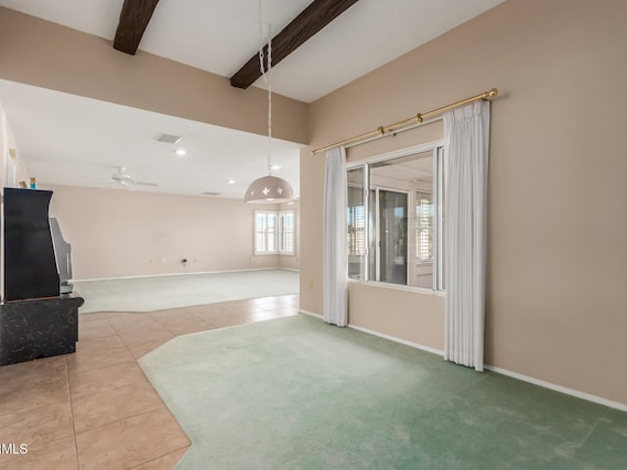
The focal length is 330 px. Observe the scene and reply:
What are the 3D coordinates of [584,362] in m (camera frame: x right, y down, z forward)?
(1.98, 0.94, 2.46)

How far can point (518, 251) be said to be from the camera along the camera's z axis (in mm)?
2802

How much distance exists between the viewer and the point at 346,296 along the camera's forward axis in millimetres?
4355

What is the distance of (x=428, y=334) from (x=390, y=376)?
0.84m

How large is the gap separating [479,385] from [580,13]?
9.59 ft

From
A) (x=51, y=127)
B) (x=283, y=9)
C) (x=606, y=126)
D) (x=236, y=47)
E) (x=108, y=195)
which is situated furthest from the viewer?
(x=108, y=195)

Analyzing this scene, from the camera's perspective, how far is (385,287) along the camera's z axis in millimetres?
3947

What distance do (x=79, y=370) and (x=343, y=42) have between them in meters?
4.09

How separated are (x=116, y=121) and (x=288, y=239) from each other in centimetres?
864

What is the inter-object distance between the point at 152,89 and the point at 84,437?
3247 millimetres

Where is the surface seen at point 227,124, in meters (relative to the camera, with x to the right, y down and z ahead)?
(-1.09, -1.39, 4.05)

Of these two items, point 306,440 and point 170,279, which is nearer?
point 306,440

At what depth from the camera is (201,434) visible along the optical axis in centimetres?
198

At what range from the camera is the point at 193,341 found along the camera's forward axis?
374 cm

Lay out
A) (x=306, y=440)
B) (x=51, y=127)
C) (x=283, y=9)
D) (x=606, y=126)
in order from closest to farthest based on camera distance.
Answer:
(x=306, y=440) → (x=606, y=126) → (x=283, y=9) → (x=51, y=127)

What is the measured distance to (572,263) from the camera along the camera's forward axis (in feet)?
8.29

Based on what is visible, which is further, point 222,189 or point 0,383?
point 222,189

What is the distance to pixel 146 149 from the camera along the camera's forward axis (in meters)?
5.26

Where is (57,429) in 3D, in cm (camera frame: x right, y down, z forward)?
(-161, 123, 199)

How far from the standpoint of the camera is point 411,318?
3620 mm

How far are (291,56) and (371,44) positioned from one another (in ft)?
2.86

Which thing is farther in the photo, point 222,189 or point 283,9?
point 222,189

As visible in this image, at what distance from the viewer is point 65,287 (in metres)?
4.01
